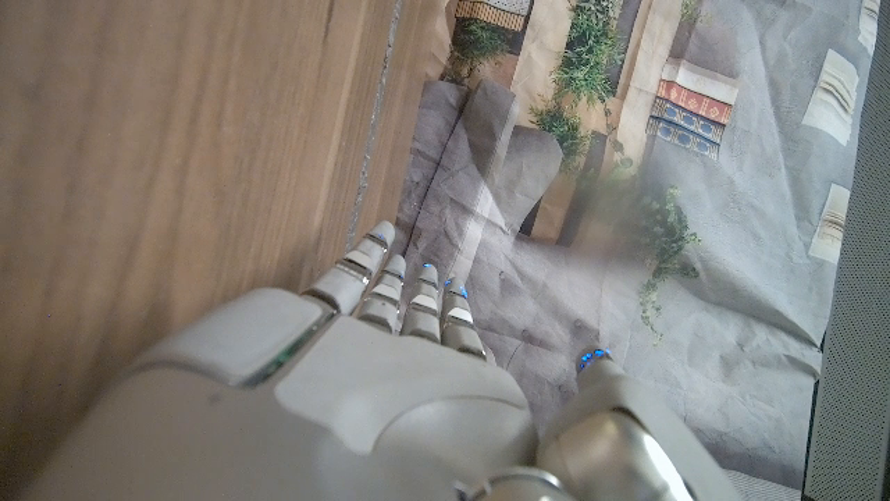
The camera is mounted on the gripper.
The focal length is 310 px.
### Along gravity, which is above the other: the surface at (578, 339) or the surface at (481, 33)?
The one that's higher is the surface at (578, 339).

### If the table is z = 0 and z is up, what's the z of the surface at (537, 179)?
The surface at (537, 179) is 22.3cm above the table.

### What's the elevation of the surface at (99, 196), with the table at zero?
The surface at (99, 196) is 0.0cm above the table.

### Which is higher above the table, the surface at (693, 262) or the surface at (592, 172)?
The one that's higher is the surface at (693, 262).

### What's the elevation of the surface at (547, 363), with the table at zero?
The surface at (547, 363) is 29.9cm above the table.

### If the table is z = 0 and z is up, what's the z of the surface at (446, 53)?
Measured up from the table, the surface at (446, 53) is at 2.7cm.

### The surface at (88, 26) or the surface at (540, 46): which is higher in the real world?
Of the surface at (88, 26) and the surface at (540, 46), the surface at (540, 46) is higher.

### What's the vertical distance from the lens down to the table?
The lens's height over the table is 7.4cm.

